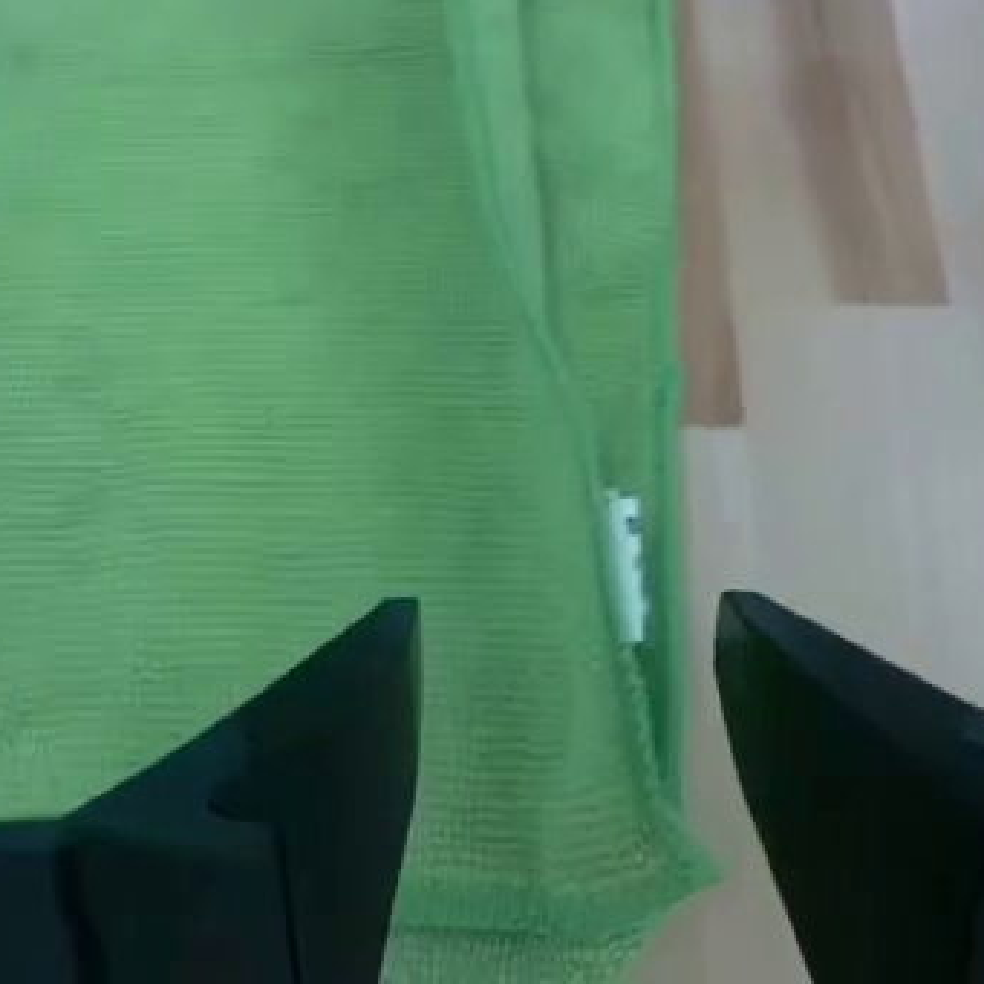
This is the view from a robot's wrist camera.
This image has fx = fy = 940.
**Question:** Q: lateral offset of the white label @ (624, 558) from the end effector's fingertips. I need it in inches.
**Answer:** About 0.6 in right, I think.

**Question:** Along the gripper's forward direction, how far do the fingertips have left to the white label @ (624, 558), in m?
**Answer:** 0.051 m or so.

